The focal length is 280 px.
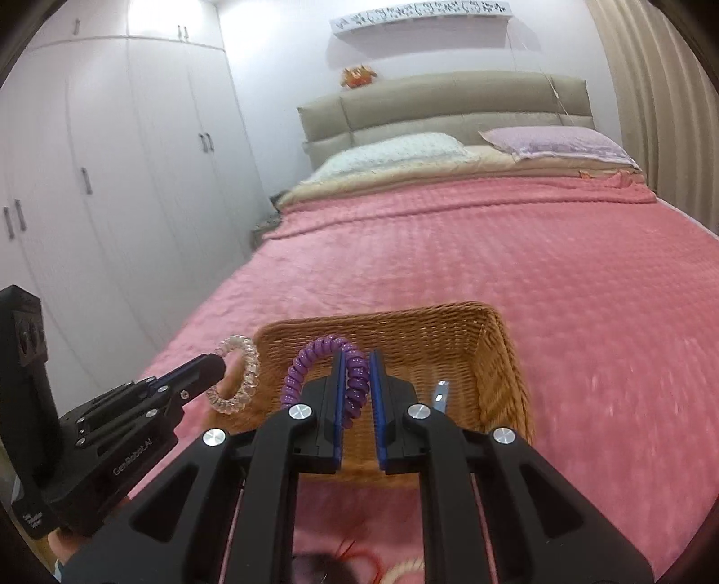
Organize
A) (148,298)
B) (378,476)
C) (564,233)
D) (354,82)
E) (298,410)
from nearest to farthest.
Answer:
1. (298,410)
2. (378,476)
3. (564,233)
4. (148,298)
5. (354,82)

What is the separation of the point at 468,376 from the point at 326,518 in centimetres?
19.9

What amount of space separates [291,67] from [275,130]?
0.50m

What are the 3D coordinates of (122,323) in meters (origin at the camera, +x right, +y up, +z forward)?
(-1.001, -0.132, 0.850)

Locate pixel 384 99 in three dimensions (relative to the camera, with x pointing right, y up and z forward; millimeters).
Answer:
(147, 1105, 1301)

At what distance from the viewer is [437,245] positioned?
58.5cm

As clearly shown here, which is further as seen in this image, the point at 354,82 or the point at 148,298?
the point at 354,82

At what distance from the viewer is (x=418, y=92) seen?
1.24 metres

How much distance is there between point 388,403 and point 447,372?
0.729 ft

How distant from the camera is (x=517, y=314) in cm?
33.5

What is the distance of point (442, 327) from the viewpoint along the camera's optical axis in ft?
0.95

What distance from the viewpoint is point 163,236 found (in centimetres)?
109.3

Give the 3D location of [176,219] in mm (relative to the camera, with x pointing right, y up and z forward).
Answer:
(-941, 374, 1175)

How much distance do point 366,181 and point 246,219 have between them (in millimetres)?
1067

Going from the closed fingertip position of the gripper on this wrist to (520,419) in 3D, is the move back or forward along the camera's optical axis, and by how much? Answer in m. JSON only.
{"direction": "forward", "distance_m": 0.029}

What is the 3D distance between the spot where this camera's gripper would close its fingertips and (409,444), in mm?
64

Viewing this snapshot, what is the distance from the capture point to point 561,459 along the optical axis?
15.9 cm

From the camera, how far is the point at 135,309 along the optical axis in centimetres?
92.4

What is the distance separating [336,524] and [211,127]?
1.96 meters

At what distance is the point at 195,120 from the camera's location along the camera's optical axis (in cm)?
122.4

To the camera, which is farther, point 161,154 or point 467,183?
point 161,154

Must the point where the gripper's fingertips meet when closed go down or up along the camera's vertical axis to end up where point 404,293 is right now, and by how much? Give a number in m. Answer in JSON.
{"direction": "up", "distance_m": 0.034}

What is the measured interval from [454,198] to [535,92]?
1.15 metres

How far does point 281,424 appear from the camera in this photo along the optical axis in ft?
0.23

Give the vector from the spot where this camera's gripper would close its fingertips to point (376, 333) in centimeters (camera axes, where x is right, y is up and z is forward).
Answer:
(1.9, -0.9, 18.1)

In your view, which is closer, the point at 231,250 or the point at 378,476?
the point at 378,476

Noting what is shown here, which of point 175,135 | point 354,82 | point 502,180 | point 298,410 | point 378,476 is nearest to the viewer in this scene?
point 298,410
